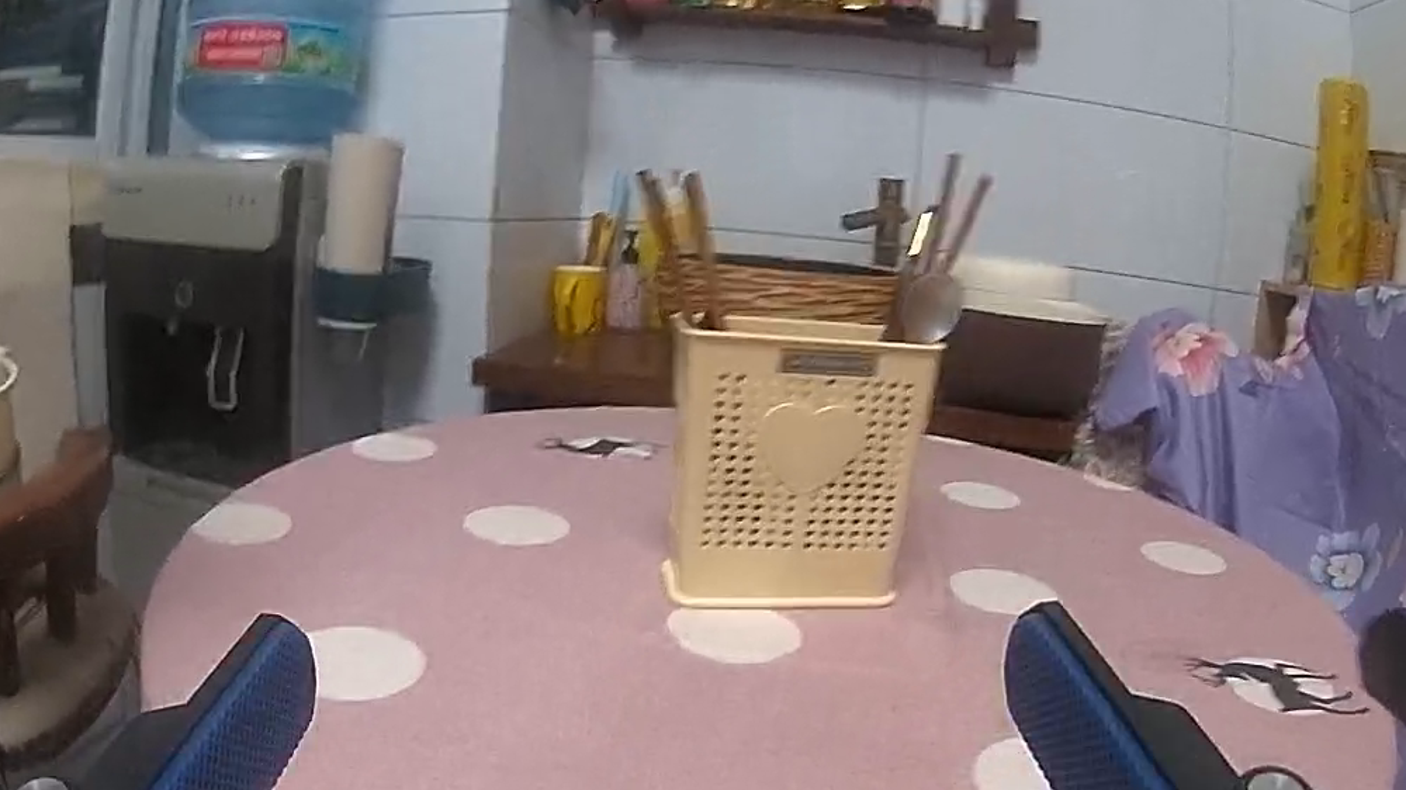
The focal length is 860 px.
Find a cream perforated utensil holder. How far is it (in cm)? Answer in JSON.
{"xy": [802, 419], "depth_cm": 44.8}
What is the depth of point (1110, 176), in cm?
135.1
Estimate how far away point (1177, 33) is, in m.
1.272
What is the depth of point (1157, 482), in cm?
93.5
